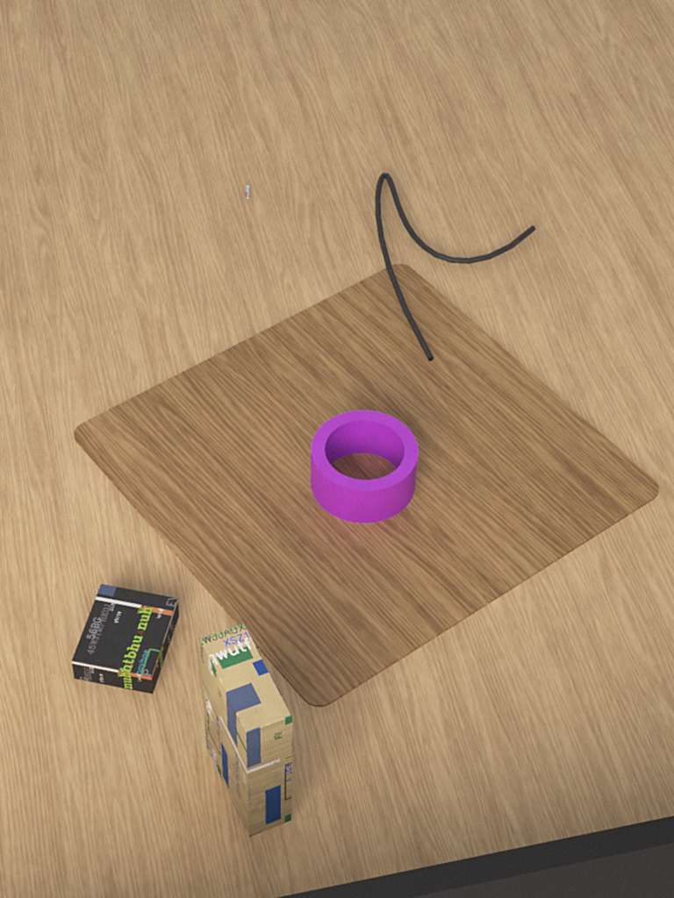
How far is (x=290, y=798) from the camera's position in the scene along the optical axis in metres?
1.414

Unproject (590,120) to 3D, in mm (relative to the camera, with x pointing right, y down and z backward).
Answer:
(302, -392, -2072)

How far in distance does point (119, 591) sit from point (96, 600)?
23mm

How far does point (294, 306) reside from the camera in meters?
1.849

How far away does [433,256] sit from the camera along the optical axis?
1899mm

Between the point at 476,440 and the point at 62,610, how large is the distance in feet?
1.450

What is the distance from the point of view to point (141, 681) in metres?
1.509

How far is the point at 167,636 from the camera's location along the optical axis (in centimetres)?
153.8

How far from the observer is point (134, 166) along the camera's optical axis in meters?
1.997

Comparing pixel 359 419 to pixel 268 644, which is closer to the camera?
pixel 268 644

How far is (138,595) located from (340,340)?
15.66 inches

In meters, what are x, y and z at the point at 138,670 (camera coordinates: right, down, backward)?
(-0.172, 0.192, -1.502)

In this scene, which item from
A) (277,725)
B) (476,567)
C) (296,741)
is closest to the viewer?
(277,725)

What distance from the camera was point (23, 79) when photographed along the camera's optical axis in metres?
2.100

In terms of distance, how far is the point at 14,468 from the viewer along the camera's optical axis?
168.9cm

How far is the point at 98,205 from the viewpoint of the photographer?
195.0cm

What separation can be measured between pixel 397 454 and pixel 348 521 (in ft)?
0.278

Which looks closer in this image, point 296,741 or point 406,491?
point 296,741

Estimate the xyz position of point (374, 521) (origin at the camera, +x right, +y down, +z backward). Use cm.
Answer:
(3.5, 6.9, -165.0)

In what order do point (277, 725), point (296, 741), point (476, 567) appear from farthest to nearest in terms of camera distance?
point (476, 567) → point (296, 741) → point (277, 725)

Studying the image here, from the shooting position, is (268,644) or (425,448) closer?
(268,644)

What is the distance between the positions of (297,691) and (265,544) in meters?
0.167

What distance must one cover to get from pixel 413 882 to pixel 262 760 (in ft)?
0.691
